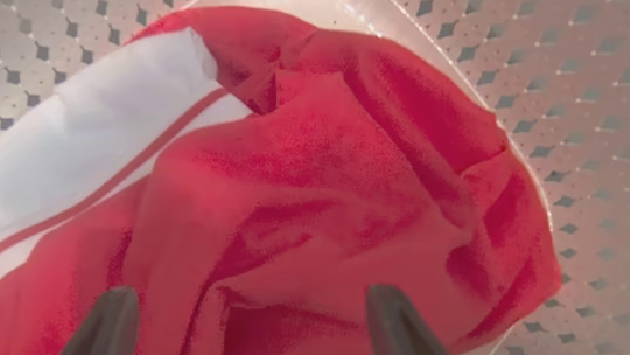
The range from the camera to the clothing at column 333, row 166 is 6.4 inches.
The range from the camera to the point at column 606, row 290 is 7.0 inches.
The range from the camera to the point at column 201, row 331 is 5.5 inches.
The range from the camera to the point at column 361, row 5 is 8.7 inches.
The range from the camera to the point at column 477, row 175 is 7.4 inches.
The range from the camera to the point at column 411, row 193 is 6.6 inches.
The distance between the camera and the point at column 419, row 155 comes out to 7.0 inches.
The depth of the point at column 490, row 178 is 7.4 inches.
